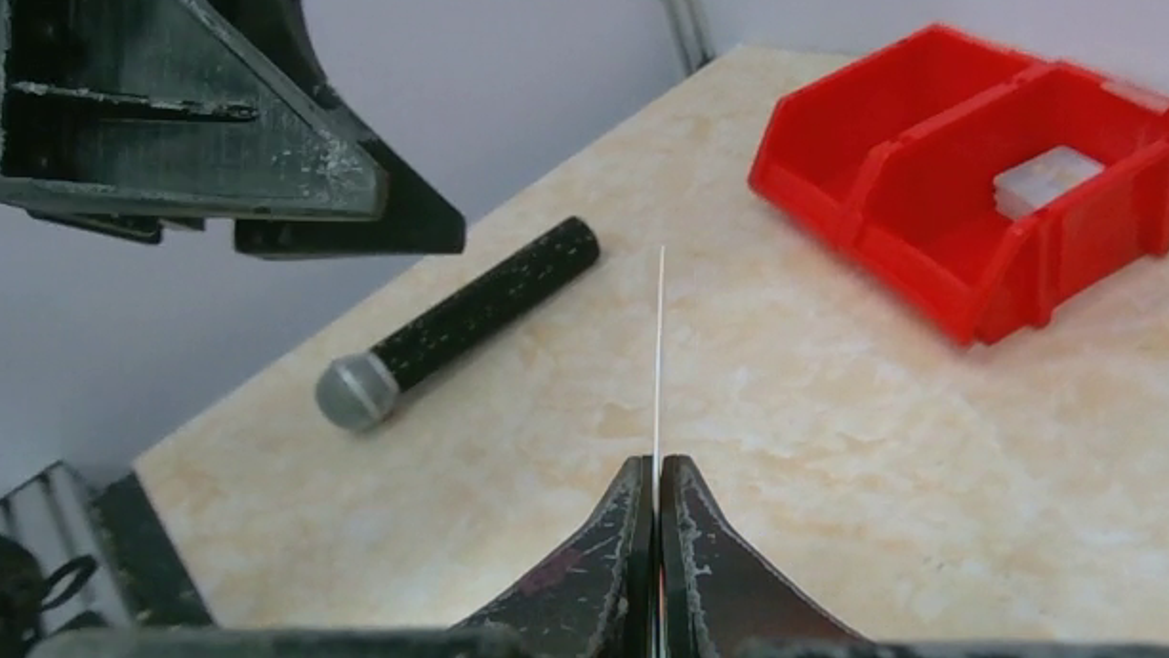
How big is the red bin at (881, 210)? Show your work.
Actual size ≈ 26.9 cm
Edge pixels: (771, 120), (1163, 253)
Size in the image = sqrt((1163 - 771)^2 + (253 - 120)^2) = 414 px
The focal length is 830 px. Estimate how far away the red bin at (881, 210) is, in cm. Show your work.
Distance = focal length * actual size / size in the image = 830 * 26.9 / 414 = 53.9 cm
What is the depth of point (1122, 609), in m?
0.34
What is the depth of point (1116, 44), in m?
0.62
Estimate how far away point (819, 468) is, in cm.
43.6
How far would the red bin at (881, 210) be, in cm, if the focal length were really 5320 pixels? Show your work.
Distance = focal length * actual size / size in the image = 5320 * 26.9 / 414 = 345.7 cm
